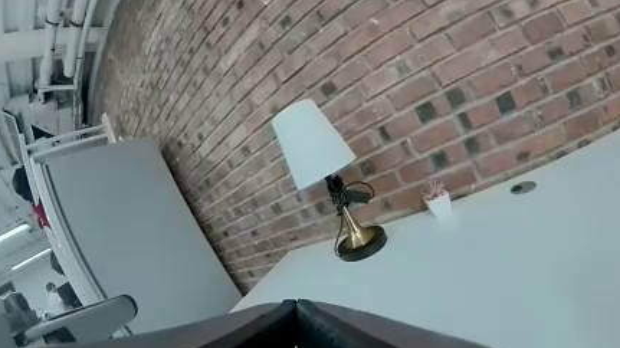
A gripper closing on the white shade @ 312,145 needs an opening of about 11.9 cm.
